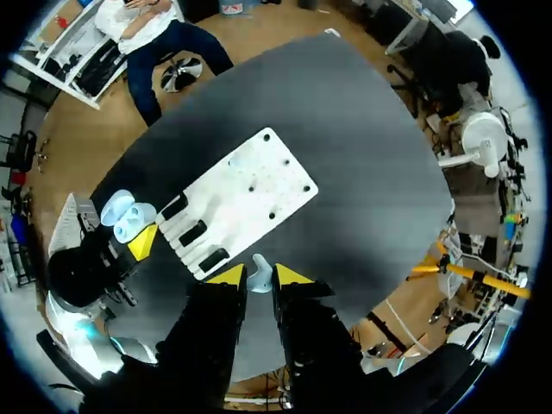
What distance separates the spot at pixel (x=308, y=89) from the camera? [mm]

341mm.

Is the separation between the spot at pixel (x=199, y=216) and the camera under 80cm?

Yes.

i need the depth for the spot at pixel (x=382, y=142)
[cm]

34.1cm.

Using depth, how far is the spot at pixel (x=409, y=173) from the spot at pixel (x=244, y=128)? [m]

0.399m.

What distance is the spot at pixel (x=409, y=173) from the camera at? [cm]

34.2cm.

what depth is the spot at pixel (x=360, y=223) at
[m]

0.339m.

